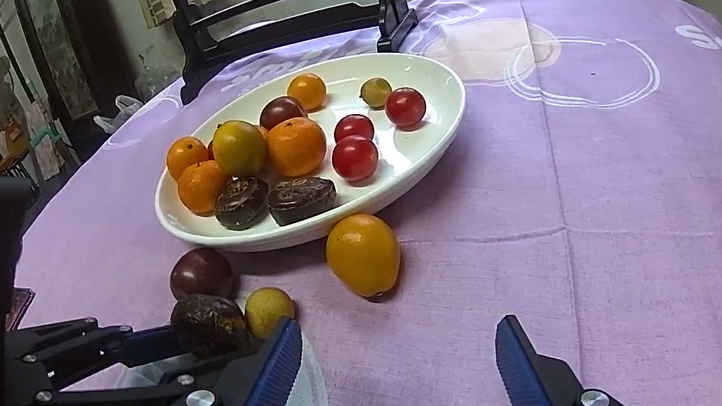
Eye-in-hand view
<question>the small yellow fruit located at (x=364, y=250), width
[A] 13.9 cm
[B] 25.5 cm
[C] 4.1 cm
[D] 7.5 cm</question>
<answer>C</answer>
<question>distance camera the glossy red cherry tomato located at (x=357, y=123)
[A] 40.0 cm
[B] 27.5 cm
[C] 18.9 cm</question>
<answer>B</answer>
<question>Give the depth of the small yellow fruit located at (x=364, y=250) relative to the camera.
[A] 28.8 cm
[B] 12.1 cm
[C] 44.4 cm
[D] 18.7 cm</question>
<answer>D</answer>
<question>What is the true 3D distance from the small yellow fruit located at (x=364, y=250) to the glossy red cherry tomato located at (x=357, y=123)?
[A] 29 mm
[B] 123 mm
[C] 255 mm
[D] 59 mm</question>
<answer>B</answer>
